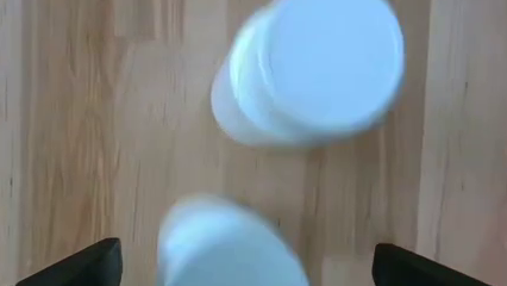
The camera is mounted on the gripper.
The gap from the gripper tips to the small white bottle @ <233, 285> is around 0.8 inches.
